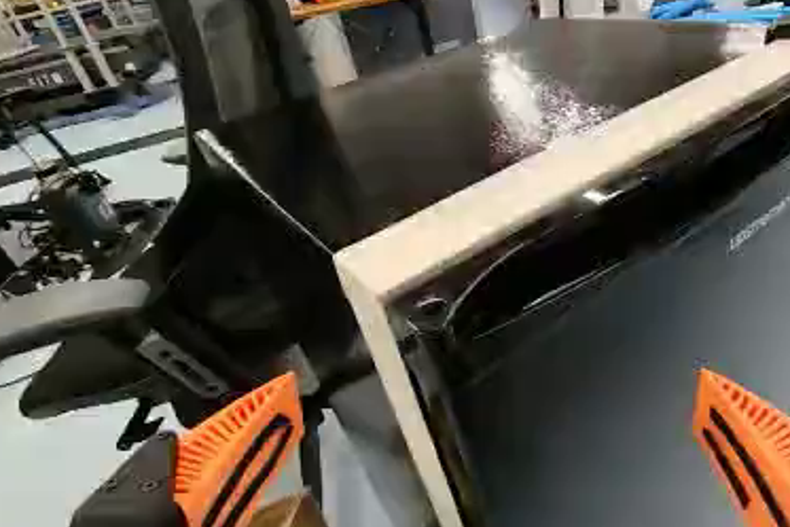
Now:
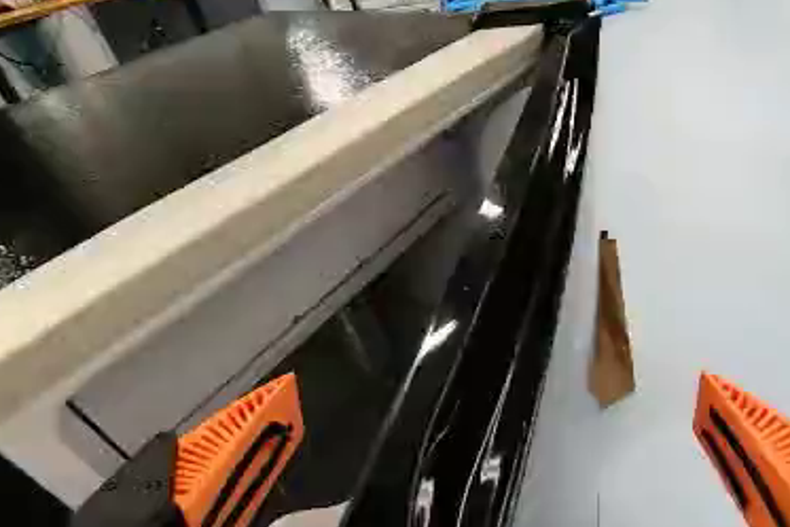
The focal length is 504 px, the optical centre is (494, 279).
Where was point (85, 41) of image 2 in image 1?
[333, 42]
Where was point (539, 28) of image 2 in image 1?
out of view
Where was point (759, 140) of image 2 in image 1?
out of view
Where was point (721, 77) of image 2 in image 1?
out of view
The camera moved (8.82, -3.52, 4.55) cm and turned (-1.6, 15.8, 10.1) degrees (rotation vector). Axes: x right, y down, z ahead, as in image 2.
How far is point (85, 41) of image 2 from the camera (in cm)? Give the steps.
In image 1: (333, 42)
Lens distortion: too large to triangulate
Estimated depth ~ 245.1 cm
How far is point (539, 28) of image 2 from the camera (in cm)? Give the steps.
In image 1: out of view, so can't triangulate
Estimated depth ~ 38.5 cm
